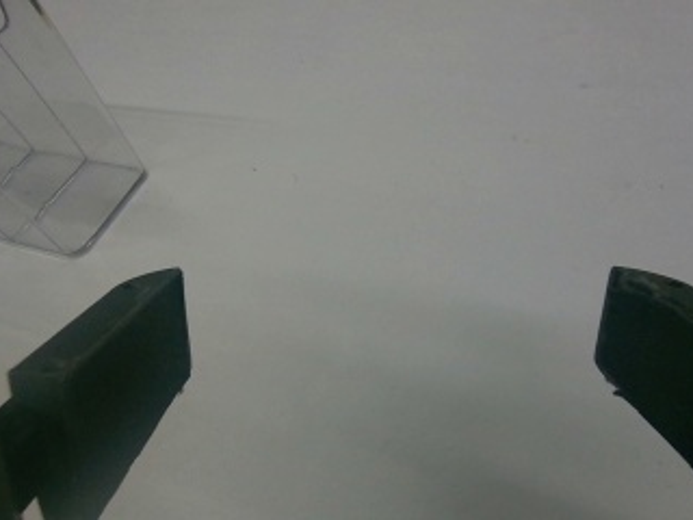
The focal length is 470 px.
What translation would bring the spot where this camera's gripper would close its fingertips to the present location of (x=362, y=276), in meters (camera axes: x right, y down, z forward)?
(-0.003, 0.000, 0.071)

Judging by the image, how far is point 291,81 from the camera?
27.1cm

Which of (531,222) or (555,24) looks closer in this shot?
(531,222)

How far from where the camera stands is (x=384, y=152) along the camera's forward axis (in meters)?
0.22

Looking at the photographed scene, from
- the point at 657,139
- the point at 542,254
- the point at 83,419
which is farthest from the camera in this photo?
the point at 657,139

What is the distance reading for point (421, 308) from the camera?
17.0 centimetres

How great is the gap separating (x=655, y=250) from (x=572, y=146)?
61mm

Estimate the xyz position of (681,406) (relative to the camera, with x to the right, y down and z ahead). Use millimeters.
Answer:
(53, 23, 74)

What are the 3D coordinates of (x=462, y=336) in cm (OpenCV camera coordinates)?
(4.0, 2.6, 16.2)

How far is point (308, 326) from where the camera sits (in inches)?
6.82

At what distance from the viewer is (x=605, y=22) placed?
0.26 metres

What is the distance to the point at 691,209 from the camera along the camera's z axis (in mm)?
179

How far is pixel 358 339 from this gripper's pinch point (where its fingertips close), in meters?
0.06

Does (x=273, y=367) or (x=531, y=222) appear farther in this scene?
(x=531, y=222)

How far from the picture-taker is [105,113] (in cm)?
20.7

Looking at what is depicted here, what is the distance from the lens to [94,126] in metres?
0.20

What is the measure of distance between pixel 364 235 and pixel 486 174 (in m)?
0.06

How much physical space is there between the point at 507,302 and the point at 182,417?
11.9 cm

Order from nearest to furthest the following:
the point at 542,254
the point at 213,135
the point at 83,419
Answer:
the point at 83,419, the point at 542,254, the point at 213,135

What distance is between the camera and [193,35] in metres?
0.32

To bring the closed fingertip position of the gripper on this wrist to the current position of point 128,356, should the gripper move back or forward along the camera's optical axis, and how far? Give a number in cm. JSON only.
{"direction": "back", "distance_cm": 4.0}

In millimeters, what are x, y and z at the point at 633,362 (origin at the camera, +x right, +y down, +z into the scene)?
(51, 18, 84)

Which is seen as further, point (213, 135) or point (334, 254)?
point (213, 135)

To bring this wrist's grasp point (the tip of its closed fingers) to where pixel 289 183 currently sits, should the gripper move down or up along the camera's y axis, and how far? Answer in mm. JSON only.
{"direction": "up", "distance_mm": 42}

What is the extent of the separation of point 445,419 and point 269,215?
0.374 feet

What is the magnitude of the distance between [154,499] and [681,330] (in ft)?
0.48
